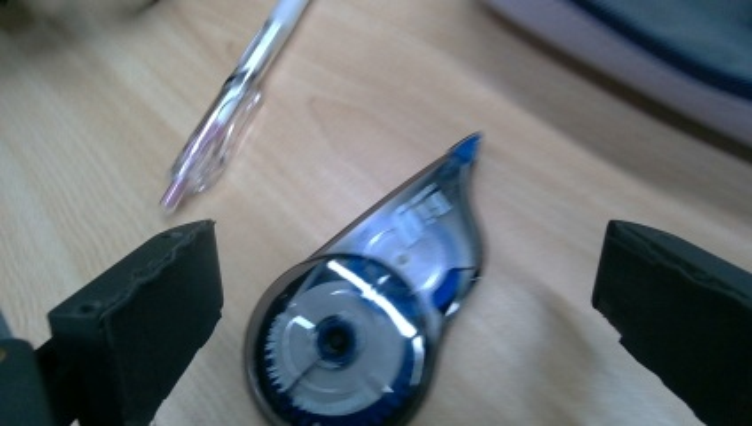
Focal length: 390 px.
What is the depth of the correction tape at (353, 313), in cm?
10.5
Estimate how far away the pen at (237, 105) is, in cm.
14.0
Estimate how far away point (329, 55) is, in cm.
17.0
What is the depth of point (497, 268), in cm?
11.6
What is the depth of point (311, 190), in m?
0.137
